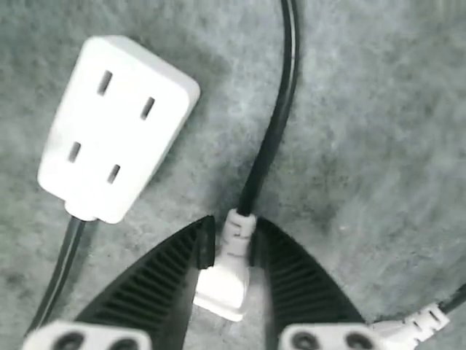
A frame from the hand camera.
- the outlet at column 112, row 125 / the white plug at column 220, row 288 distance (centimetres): 7.1
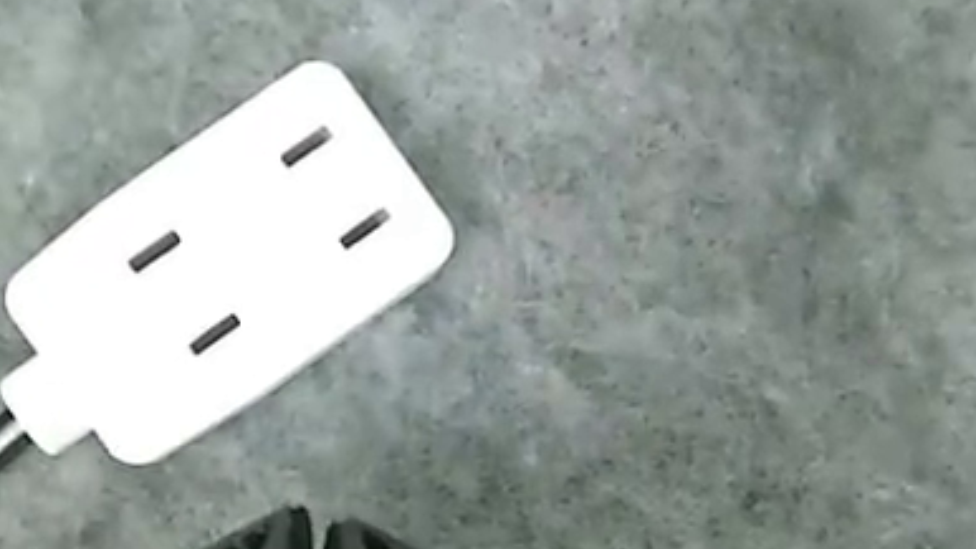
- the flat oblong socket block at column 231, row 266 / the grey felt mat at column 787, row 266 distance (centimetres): 8.3
